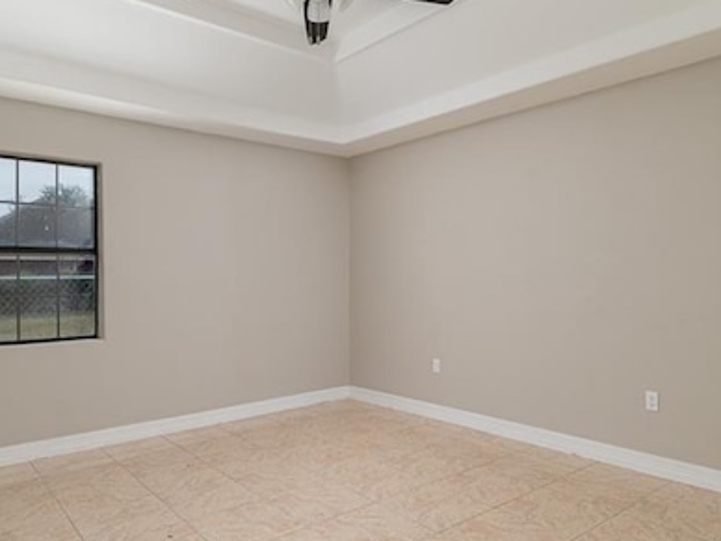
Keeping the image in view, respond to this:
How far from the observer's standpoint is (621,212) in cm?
374

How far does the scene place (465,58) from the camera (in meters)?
3.87

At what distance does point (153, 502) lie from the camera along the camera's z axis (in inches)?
124

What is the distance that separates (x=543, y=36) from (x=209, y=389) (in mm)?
3637

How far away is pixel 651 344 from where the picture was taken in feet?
11.8

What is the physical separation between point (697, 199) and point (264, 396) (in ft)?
12.1

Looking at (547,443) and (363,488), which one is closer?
(363,488)

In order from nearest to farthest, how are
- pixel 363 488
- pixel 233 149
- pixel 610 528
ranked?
pixel 610 528, pixel 363 488, pixel 233 149

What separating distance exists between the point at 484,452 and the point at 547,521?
1.11 m

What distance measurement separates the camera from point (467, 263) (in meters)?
4.68

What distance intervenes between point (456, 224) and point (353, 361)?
185 cm

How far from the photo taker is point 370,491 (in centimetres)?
332

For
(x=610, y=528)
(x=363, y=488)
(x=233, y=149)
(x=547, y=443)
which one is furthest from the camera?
(x=233, y=149)

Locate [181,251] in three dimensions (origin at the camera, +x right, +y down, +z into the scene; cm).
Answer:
(-146, -15, 460)

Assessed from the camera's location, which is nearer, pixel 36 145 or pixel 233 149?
pixel 36 145

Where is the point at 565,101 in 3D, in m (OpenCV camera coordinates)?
(1.45, -1.19, 4.03)

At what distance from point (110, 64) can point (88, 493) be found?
2712mm

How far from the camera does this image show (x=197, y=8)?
3470 mm

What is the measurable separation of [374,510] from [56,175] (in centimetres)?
320

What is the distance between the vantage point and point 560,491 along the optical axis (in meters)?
3.29

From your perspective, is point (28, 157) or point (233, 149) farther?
point (233, 149)

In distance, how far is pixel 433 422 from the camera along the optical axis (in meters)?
4.81

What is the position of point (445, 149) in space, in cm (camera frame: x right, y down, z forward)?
(72, -103, 487)
